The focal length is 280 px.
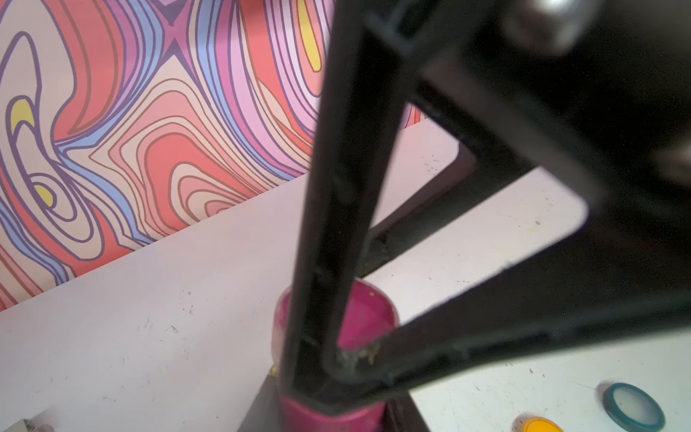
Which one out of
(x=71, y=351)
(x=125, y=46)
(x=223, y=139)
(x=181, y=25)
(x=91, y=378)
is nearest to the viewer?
(x=91, y=378)

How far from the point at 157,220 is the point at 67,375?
0.807 ft

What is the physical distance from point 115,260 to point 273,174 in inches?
12.37

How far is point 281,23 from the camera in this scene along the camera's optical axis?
486mm

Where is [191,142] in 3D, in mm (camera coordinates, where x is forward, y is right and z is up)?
(474, -268, 119)

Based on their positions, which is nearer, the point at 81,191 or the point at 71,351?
the point at 71,351

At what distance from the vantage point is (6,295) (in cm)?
40.2

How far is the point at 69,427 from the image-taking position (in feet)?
0.873

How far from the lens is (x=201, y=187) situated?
1.677ft

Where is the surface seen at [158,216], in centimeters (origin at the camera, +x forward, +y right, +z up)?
(48.5, -33.6, 0.0)

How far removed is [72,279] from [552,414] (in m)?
0.648

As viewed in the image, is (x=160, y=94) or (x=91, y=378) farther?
(x=160, y=94)

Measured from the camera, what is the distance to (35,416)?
277mm

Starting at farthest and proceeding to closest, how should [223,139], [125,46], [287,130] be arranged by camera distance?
[287,130] > [223,139] > [125,46]

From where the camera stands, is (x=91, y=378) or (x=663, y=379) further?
(x=91, y=378)

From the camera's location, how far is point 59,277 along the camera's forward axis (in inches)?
16.98

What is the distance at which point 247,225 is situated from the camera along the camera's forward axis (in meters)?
0.490

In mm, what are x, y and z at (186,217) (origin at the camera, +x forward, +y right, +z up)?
(516, -301, -3)

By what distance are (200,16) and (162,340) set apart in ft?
1.420

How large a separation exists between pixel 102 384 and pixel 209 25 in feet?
1.554

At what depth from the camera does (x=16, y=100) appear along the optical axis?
1.104 feet

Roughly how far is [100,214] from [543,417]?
24.21 inches

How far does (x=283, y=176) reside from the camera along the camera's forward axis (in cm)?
60.1
